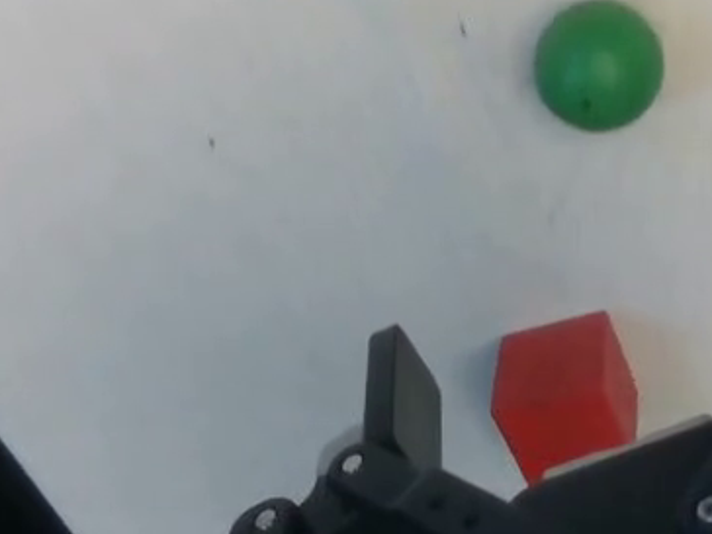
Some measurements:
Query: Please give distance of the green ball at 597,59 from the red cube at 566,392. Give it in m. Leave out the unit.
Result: 0.138
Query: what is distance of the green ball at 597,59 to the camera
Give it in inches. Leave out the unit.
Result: 15.3
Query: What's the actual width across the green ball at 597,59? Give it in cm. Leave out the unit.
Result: 4.2
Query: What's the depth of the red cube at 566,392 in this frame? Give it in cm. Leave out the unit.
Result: 47.9
